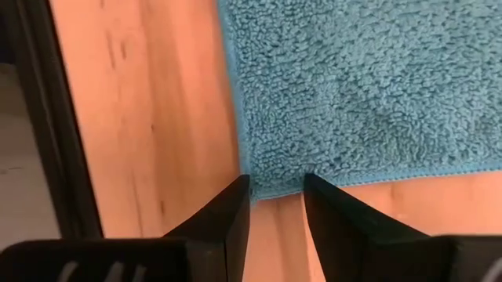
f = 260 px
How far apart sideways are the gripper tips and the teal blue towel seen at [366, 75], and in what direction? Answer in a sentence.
Taken left-right from the claw, the teal blue towel seen at [366, 75] is located 3.3 centimetres right.
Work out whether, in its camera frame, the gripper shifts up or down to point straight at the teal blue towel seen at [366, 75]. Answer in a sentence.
In this camera frame, the fingers aim at the teal blue towel seen at [366, 75] once they move up.
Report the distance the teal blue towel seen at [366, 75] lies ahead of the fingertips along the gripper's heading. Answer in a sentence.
The fingertips would draw even with the teal blue towel seen at [366, 75] after a forward move of 0.7 centimetres.
